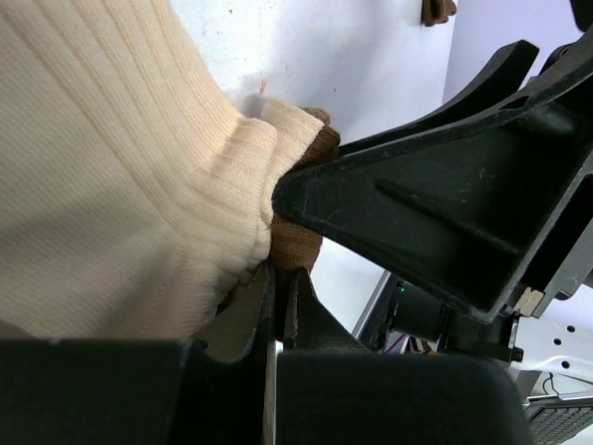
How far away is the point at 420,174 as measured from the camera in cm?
12.1

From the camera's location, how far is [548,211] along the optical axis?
0.363ft

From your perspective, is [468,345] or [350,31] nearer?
[350,31]

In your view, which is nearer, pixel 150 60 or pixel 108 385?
pixel 108 385

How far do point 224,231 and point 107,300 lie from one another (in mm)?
41

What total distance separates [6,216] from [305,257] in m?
0.092

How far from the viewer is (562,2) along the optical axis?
494 millimetres

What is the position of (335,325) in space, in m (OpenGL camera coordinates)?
(0.009, -0.023, -0.088)

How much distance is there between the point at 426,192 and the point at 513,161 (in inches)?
1.10

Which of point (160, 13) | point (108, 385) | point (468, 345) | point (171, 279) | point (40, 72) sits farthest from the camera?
point (468, 345)

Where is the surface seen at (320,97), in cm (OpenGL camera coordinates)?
(1.2, 6.2, -19.4)

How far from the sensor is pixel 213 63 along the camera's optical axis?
0.394ft

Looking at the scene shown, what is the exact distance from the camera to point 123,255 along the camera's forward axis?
0.321ft

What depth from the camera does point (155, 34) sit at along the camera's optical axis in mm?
94

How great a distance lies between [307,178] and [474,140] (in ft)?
0.172

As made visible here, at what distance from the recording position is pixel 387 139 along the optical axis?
0.157 m

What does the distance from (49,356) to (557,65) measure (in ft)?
0.466

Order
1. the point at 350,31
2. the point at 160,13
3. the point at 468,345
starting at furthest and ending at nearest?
1. the point at 468,345
2. the point at 350,31
3. the point at 160,13

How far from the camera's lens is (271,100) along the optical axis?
0.444 ft

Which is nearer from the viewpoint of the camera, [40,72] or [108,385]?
[108,385]

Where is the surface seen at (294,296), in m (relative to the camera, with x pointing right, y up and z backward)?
(0.000, -0.020, -0.107)

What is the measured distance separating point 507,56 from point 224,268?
0.140m

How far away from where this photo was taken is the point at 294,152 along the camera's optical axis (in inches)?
5.16
